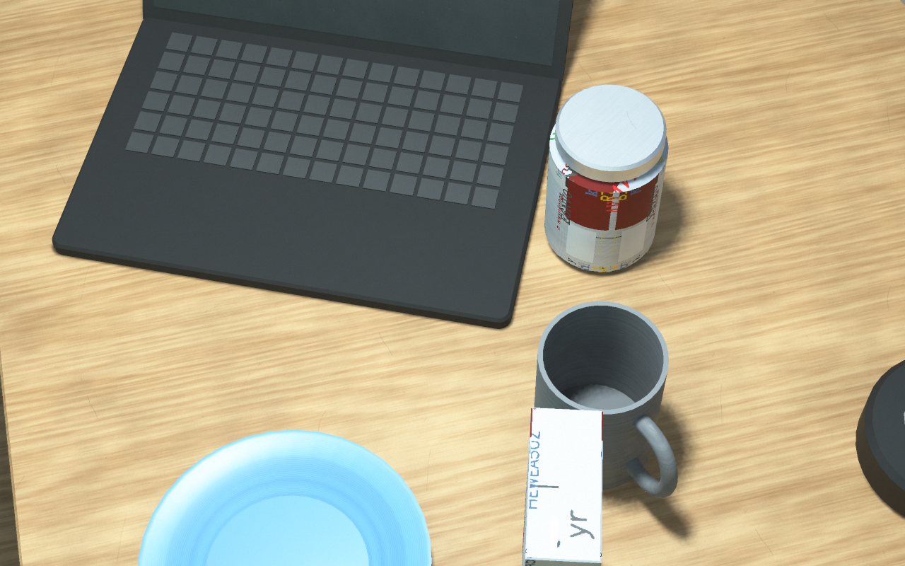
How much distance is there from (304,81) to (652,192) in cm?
28.6

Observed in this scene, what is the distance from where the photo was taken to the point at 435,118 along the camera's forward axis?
3.689 ft

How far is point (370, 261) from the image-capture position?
1058 mm

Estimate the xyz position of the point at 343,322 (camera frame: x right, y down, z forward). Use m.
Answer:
(-0.072, 0.026, 1.047)

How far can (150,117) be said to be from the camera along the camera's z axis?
1.126m

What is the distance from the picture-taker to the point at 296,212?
1081 mm

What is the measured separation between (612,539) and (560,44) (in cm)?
36.6

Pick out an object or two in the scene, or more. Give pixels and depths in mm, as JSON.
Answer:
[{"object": "box", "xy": [563, 489], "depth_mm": 786}, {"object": "jar", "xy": [605, 177], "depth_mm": 977}]

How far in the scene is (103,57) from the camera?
1.175 m

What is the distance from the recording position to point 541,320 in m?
1.046

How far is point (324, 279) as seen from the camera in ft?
3.449

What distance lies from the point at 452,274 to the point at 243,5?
0.891 feet

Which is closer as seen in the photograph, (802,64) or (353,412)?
(353,412)

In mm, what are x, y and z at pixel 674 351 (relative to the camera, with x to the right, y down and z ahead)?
(144, 45, 1032)

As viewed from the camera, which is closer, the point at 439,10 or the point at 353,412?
the point at 353,412

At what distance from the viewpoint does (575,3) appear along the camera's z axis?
119.8cm

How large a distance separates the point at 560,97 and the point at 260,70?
0.715ft

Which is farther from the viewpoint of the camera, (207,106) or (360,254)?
(207,106)
